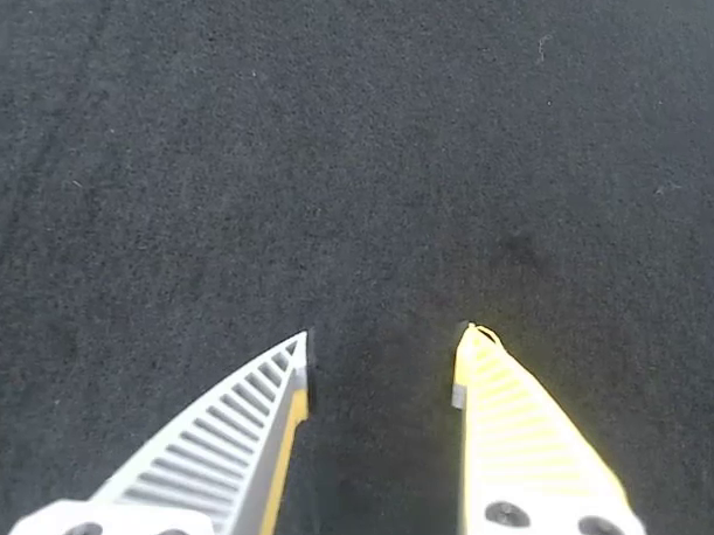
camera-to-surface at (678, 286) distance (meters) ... 0.205
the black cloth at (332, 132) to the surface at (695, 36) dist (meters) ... 0.185
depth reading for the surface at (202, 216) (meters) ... 0.175
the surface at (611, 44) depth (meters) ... 0.237
